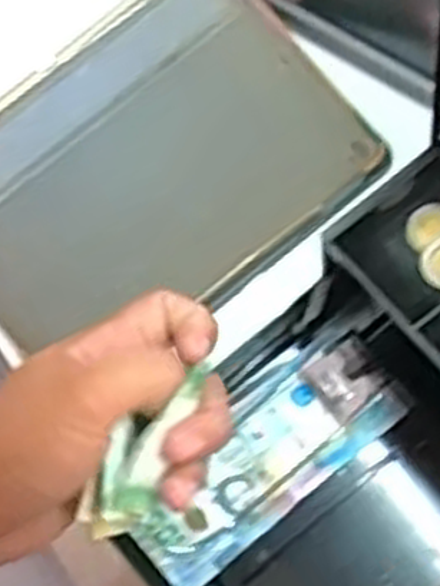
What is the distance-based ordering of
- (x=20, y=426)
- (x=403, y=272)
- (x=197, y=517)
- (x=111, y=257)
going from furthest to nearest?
(x=111, y=257)
(x=197, y=517)
(x=403, y=272)
(x=20, y=426)

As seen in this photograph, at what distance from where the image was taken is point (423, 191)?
0.525m

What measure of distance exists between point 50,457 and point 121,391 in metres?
0.035

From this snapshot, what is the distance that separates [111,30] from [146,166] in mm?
82

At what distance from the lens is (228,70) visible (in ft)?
2.149

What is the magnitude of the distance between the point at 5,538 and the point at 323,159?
1.092 feet

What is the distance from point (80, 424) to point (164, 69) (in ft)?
1.057

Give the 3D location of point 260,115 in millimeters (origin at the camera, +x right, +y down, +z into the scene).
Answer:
(25, -106, 654)

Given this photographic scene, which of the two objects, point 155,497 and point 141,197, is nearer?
point 155,497

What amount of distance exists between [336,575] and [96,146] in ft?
0.951

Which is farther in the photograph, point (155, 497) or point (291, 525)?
point (291, 525)

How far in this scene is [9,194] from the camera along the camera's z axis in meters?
0.647

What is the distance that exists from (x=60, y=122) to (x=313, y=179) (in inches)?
6.02

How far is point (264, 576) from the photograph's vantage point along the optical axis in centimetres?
55.2

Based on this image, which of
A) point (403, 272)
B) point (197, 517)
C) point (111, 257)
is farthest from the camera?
point (111, 257)

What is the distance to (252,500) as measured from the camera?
564 mm

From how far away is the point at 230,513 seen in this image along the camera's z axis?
56.4 cm

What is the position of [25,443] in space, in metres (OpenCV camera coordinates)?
(-0.070, 0.055, 0.387)

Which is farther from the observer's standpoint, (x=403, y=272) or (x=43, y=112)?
(x=43, y=112)

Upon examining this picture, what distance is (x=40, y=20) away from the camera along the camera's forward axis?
2.519 feet

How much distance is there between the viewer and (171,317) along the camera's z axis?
44.8 cm

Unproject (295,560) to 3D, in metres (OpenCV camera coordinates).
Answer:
(0.040, 0.143, 0.554)

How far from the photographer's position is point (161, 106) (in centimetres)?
65.5
